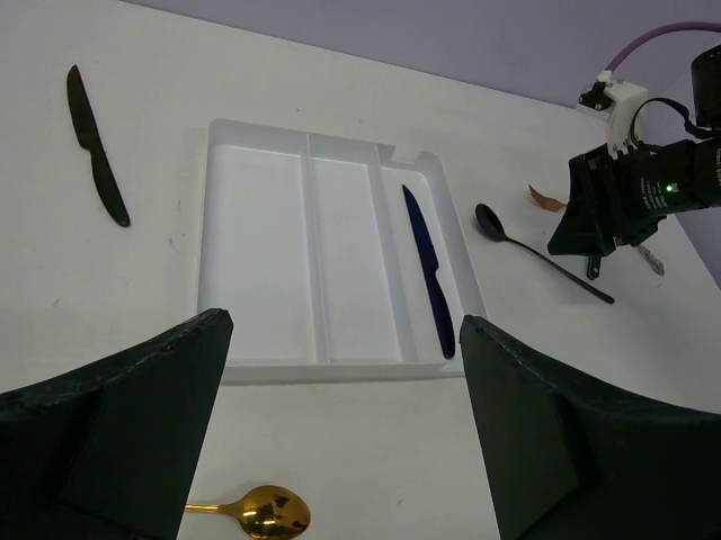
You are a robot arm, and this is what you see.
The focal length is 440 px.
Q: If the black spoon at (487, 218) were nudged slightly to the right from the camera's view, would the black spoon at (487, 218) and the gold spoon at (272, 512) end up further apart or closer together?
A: Further apart
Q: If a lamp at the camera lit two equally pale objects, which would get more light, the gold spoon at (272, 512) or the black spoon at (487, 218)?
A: The gold spoon
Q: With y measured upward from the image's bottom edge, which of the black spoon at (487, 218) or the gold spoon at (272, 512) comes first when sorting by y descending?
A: The black spoon
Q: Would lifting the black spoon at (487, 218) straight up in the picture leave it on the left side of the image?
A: No
